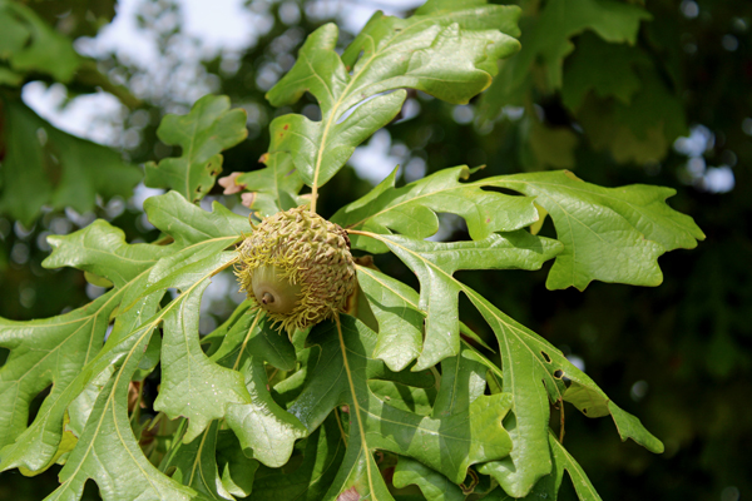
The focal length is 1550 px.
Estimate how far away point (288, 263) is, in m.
0.52
